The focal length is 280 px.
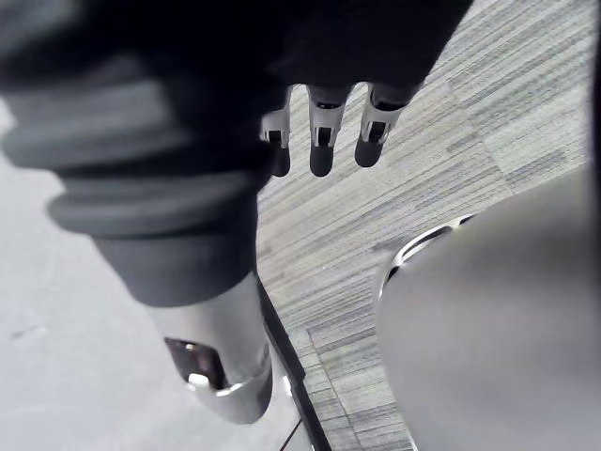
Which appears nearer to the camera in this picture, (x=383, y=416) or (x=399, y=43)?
(x=399, y=43)

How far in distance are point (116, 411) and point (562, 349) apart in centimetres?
45.1

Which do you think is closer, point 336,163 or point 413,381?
point 413,381

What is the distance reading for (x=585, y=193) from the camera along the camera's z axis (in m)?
0.121

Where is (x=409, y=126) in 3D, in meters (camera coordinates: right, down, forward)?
(0.235, -0.220, 0.574)

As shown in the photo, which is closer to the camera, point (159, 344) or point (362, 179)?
point (159, 344)

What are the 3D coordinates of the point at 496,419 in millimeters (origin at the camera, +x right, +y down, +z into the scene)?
(77, 70, 106)

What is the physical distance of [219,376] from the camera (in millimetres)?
66

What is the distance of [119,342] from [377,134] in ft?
1.431

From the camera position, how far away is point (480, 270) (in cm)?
12.8

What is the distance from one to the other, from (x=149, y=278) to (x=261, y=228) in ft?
2.190

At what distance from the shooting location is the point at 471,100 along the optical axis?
52.9 cm

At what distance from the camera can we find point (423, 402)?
127 millimetres

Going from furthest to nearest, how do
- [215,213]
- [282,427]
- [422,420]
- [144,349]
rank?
[282,427] > [144,349] > [422,420] > [215,213]

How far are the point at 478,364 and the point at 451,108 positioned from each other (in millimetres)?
569

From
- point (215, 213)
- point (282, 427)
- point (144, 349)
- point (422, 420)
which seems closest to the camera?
point (215, 213)

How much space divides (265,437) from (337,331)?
0.250 m

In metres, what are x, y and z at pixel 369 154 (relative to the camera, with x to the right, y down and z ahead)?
(0.048, -0.051, 0.177)

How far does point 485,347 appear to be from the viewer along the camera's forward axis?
113mm

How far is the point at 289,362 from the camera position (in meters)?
0.685

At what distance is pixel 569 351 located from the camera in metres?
0.097

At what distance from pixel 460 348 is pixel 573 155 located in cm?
56.1

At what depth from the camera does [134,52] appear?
36 millimetres
